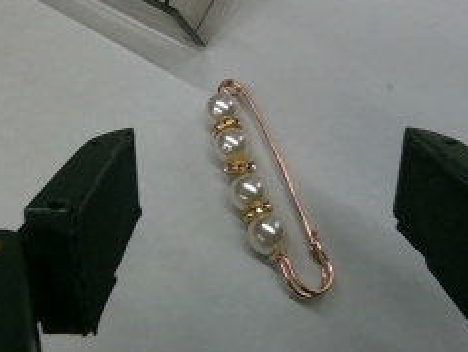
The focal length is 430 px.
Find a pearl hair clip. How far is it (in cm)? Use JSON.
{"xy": [264, 227], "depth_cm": 12.5}
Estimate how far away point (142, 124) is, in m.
0.150
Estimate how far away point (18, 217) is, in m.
0.135
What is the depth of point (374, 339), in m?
0.114
